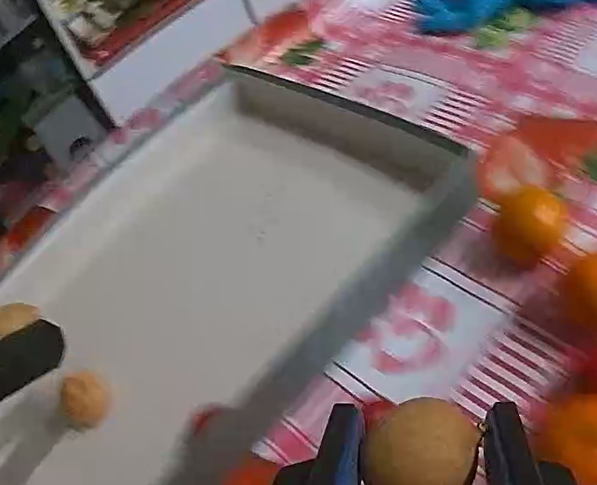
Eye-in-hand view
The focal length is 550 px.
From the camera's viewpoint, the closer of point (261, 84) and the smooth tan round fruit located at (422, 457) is the smooth tan round fruit located at (422, 457).
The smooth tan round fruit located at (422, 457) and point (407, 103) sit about 28 cm from each other.
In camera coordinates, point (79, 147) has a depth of 152 cm.
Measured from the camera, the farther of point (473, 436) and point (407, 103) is point (407, 103).
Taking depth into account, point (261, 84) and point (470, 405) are 25 cm apart.
